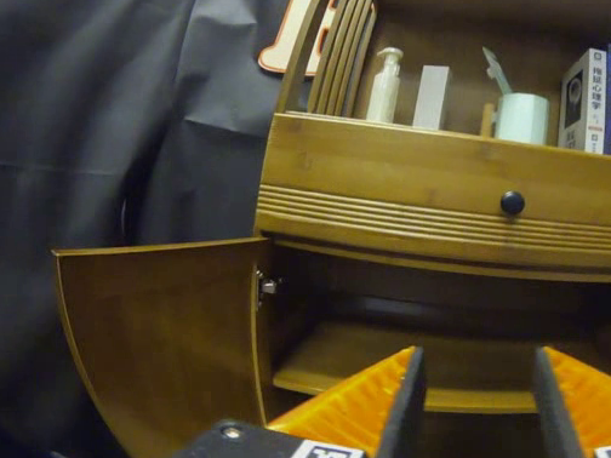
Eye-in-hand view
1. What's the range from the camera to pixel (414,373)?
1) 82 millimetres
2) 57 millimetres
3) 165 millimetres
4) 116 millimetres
4) 116 millimetres
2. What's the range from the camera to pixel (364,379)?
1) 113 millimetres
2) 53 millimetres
1) 113 millimetres
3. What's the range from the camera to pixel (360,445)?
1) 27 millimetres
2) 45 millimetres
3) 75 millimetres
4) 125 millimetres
3) 75 millimetres
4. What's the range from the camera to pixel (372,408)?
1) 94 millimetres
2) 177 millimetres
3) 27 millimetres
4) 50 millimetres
1) 94 millimetres
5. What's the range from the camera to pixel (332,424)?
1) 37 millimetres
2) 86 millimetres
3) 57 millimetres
2) 86 millimetres
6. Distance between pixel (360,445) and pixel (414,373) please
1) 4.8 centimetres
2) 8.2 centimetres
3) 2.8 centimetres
1) 4.8 centimetres
